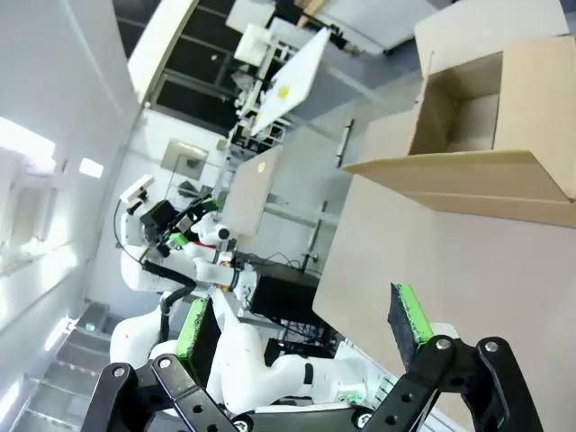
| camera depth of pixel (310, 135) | 3786 millimetres. |
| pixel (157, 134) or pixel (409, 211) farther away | Pixel (157, 134). |
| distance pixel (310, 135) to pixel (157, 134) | 2774 millimetres. |
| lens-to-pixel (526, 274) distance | 418 millimetres. |
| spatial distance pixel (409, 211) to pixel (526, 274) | 349 millimetres. |
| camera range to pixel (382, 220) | 827 millimetres. |
